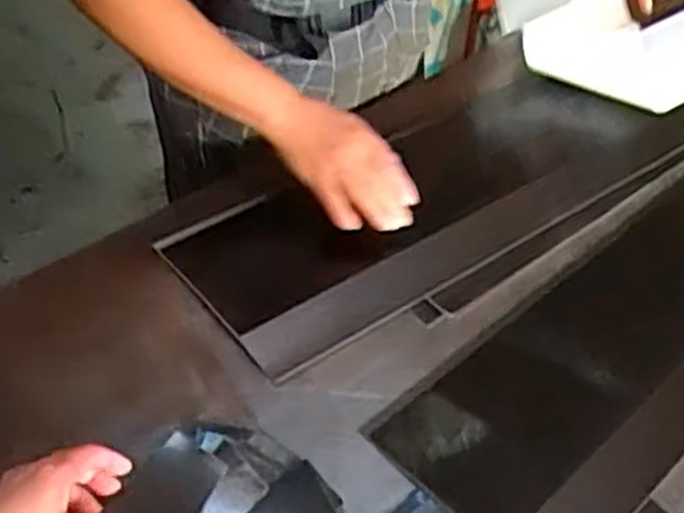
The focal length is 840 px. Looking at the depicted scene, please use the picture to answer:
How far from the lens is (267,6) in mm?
854

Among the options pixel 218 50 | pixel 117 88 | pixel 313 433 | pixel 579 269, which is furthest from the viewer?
pixel 117 88

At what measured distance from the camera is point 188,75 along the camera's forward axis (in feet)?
2.553

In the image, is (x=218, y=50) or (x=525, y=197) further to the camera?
(x=525, y=197)

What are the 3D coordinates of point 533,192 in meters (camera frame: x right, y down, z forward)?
(0.204, -0.068, 0.877)

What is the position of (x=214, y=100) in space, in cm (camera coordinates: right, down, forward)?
(-11.5, -14.3, 80.8)

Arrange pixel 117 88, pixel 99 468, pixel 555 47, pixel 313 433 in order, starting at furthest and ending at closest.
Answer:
1. pixel 117 88
2. pixel 555 47
3. pixel 313 433
4. pixel 99 468

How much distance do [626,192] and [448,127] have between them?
213mm

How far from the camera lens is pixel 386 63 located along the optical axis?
38.20 inches

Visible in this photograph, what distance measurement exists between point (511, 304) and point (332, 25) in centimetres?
35.2

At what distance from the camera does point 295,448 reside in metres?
0.679

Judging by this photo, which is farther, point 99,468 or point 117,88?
point 117,88

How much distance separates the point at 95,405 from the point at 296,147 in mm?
297

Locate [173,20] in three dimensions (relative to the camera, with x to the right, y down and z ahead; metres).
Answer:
(-0.138, -0.197, 0.741)

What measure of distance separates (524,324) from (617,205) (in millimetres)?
213

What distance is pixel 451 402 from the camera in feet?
2.357

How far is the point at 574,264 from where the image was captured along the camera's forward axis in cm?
84.2

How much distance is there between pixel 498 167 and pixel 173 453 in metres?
0.484

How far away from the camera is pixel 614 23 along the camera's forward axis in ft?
3.351

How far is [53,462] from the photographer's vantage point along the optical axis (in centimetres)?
56.2

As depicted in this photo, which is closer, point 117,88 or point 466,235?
point 466,235

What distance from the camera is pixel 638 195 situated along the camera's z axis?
0.912 meters

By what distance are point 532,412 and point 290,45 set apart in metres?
0.465
